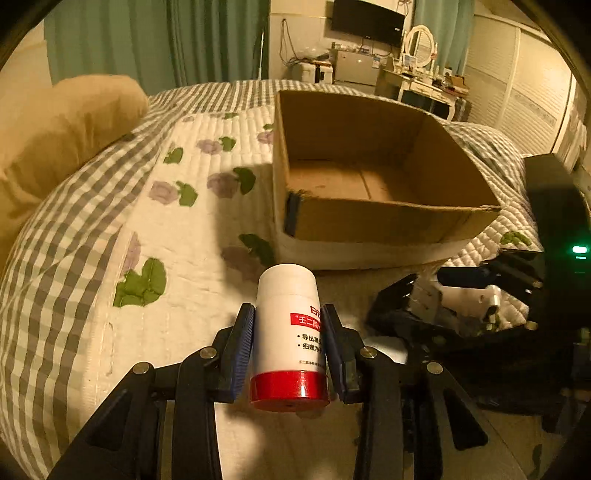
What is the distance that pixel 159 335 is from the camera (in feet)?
0.34

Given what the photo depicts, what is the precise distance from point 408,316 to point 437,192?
0.20 metres

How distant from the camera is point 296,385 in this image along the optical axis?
77 millimetres

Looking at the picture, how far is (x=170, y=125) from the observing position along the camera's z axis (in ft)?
0.96

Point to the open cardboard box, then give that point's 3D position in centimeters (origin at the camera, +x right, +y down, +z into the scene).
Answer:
(369,218), at (5.4, -2.2, 14.0)

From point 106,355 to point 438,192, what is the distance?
0.36m

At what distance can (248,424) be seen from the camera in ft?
0.31

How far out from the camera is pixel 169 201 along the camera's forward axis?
19.7 centimetres

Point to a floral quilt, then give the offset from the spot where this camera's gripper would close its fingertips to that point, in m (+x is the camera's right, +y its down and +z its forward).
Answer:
(166, 229), offset (-0.096, -0.053, 0.033)

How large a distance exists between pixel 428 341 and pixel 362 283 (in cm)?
9.1

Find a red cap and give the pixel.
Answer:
(289,391)

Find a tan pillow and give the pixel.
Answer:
(63, 137)

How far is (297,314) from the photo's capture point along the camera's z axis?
0.10 meters

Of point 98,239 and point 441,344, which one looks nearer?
point 98,239

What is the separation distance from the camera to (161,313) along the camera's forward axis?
0.372ft

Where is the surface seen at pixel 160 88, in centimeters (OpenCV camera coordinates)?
(-104.7, -135.4, 128.9)

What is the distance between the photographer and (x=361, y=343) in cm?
8.6

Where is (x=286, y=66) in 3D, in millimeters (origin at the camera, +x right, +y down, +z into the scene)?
(1, -1765, 1621)

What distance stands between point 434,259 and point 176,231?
0.26m

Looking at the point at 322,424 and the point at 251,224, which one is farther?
the point at 251,224

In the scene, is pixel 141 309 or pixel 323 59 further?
pixel 323 59
